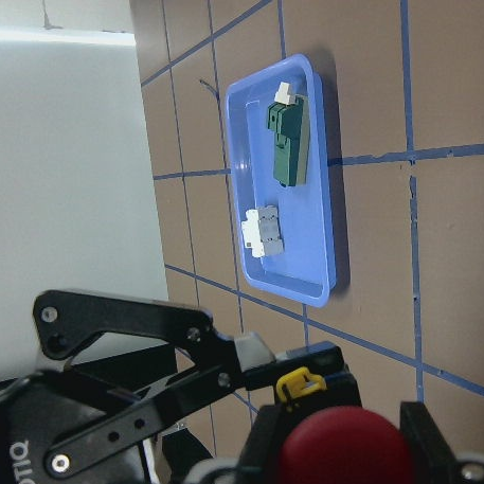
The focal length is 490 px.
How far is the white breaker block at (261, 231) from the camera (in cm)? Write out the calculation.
Physical span ≈ 7.4 cm
Edge pixels: (257, 207), (265, 255)
Span in pixels = sqrt((265 - 257)^2 + (255 - 207)^2) = 49 px
Distance from the camera = focal length * physical span / span in pixels = 490 * 7.4 / 49 = 74.0 cm
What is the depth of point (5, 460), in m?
0.17
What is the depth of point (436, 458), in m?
0.12
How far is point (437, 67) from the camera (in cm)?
46.3
